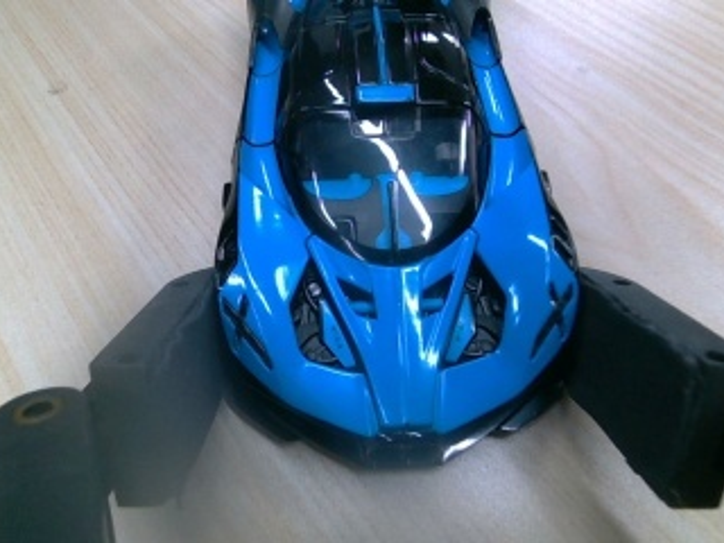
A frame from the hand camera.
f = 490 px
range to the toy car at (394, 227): 8 centimetres
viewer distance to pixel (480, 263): 8 centimetres
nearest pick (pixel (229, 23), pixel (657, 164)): pixel (657, 164)
